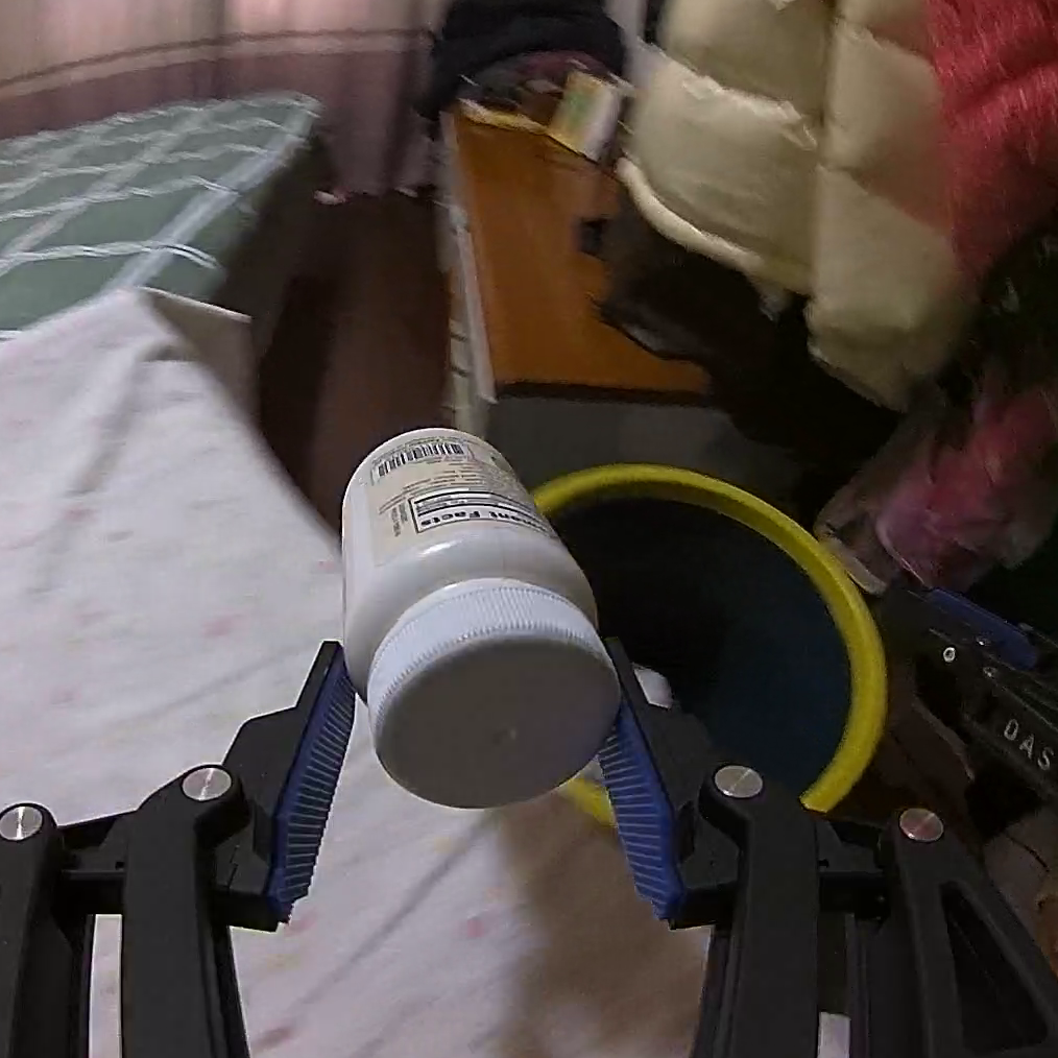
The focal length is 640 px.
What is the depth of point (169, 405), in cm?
31.9
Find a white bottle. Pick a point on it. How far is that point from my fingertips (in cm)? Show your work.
Where the fingertips would meet: pixel (459, 673), depth: about 13.1 cm
White bottle: pixel (461, 611), depth: about 9.6 cm
Forward = object depth - fingertip depth = 9.6 - 13.1 = -3.5 cm
Right of the fingertips: about 0.0 cm
Down from the fingertips: about -1.9 cm
Total distance = sqrt(forward^2 + right^2 + down^2) = sqrt((-3.5)^2 + 0.0^2 + (-1.9)^2) = 4.0 cm
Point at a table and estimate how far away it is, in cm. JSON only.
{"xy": [155, 549], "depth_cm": 25.6}
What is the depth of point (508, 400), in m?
0.67
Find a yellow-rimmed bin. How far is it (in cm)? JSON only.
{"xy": [849, 611], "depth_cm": 32.0}
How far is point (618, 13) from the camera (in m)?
1.85
